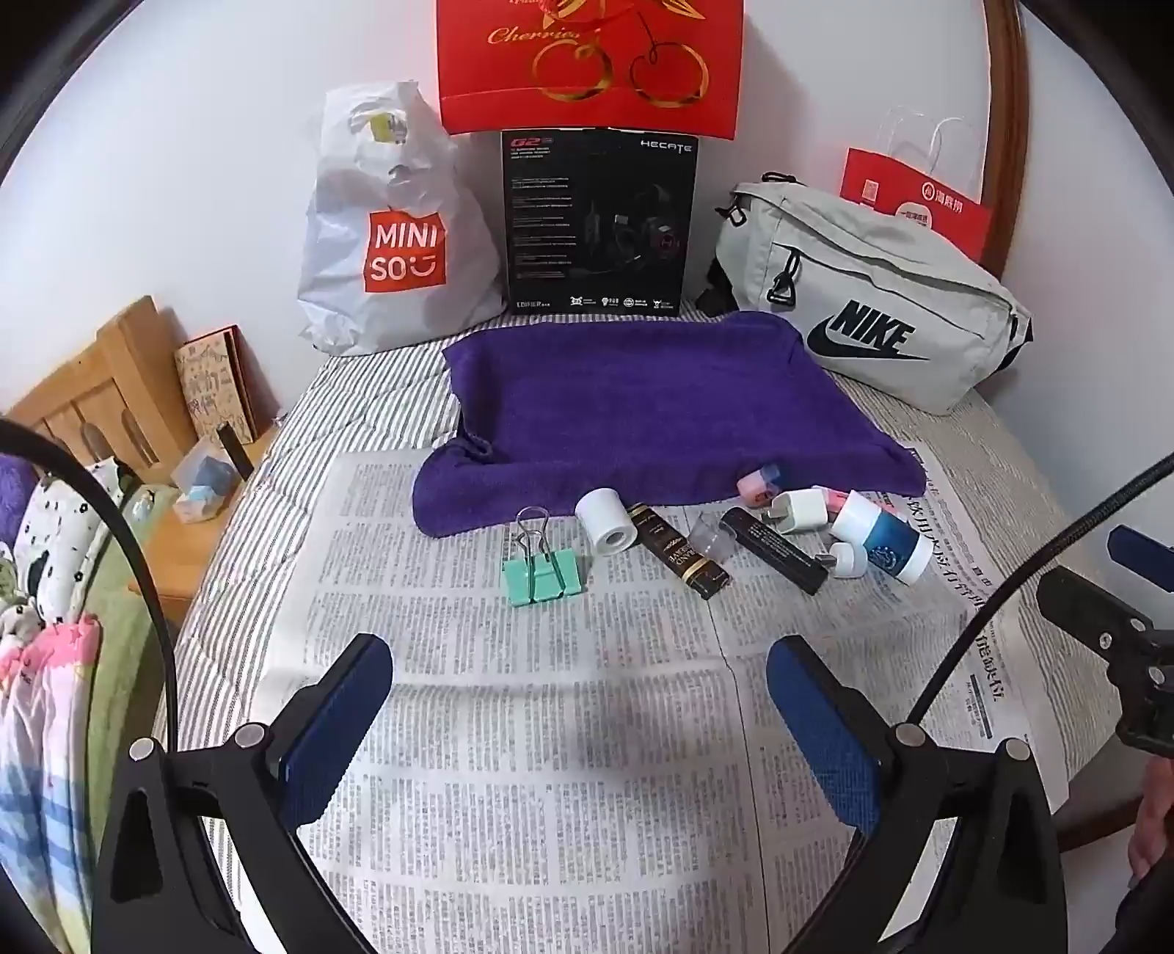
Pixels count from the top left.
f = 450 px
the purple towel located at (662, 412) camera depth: 371 mm
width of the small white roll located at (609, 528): 27 mm
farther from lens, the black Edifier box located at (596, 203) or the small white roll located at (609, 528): the black Edifier box
